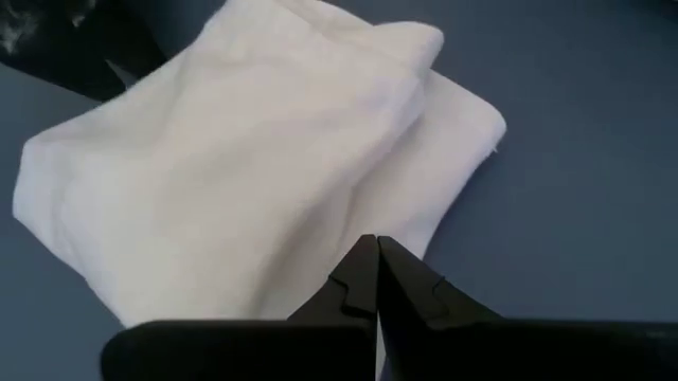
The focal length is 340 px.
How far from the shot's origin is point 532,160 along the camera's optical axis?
15.4cm

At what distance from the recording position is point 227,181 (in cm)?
13.7

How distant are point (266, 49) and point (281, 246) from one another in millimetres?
91

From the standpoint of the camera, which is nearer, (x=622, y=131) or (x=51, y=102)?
(x=622, y=131)

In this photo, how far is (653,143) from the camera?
14.7 centimetres

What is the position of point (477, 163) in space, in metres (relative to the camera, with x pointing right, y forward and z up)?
(0.059, 0.147, 0.012)

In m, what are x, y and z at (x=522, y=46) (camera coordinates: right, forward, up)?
(0.102, 0.190, 0.082)

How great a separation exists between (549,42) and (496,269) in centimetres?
13.6

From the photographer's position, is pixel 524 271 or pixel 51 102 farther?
pixel 51 102

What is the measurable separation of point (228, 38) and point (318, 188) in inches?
3.62

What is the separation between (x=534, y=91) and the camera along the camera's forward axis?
17.3cm

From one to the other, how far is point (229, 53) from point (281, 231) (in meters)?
0.091

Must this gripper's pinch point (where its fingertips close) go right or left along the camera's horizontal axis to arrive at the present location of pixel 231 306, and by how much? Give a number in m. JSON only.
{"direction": "left", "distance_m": 0.049}

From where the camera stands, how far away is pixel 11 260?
181mm

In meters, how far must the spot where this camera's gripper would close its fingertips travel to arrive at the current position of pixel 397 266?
0.029

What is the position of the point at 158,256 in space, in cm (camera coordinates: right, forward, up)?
(-6.9, 13.0, -2.5)

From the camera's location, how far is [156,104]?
16.1 centimetres

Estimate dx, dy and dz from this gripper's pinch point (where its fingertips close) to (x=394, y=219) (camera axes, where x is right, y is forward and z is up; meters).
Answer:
(0.012, 0.030, 0.007)

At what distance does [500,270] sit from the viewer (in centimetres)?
13.3

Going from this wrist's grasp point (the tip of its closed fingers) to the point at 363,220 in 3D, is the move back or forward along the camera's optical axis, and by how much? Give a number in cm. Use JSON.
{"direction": "forward", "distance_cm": 3.0}

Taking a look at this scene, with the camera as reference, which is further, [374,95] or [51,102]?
[51,102]

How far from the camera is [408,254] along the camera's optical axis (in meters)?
0.088

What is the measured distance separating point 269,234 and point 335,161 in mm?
37

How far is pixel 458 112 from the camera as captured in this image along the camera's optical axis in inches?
5.93

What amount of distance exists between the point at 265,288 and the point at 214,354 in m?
0.094
